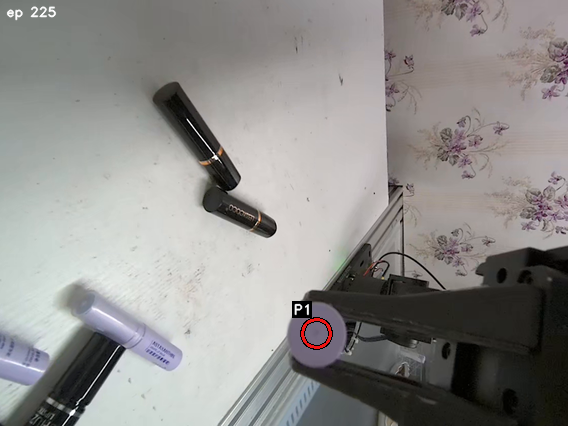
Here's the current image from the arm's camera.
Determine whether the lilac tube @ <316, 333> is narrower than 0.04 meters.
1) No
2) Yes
2
